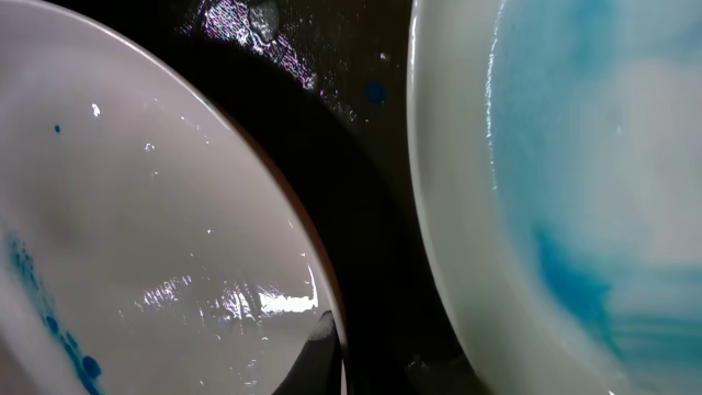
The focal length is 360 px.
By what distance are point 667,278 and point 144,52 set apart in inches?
4.96

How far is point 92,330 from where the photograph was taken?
0.429 feet

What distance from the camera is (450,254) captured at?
0.08m

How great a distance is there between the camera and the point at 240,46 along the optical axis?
8.6 centimetres

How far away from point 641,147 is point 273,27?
7.7 centimetres

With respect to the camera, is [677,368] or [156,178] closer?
[677,368]

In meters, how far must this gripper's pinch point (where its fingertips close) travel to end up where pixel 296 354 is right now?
0.02

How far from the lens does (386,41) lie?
0.244 ft

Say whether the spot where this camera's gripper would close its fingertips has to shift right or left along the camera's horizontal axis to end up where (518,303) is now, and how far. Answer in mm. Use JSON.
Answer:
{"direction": "right", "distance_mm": 36}

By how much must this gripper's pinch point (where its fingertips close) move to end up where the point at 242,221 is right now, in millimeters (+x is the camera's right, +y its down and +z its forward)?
(-28, -28, 1)

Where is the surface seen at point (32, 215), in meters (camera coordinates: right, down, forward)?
(-0.115, 0.007, 0.128)

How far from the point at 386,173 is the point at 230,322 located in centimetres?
6.7

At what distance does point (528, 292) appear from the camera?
0.07 meters

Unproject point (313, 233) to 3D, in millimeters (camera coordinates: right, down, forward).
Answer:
(-9, 9, 89)

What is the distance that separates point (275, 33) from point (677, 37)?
7.4cm

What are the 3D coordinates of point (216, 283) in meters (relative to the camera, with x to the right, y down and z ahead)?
(-0.039, 0.026, 0.107)

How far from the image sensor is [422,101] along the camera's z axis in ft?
0.23

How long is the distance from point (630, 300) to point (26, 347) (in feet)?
0.68

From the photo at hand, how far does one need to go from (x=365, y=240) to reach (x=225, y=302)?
1.97 inches

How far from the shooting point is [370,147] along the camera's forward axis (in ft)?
0.27

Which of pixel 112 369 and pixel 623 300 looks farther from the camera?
pixel 112 369

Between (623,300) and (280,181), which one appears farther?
(280,181)

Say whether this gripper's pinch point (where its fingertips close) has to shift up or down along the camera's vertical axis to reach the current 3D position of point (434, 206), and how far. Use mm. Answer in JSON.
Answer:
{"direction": "up", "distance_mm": 33}

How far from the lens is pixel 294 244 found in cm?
9.1

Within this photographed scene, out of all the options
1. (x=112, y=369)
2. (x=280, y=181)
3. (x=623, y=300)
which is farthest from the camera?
(x=112, y=369)

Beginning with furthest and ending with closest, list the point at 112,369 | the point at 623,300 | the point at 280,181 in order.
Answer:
the point at 112,369 → the point at 280,181 → the point at 623,300

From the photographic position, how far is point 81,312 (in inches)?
5.17
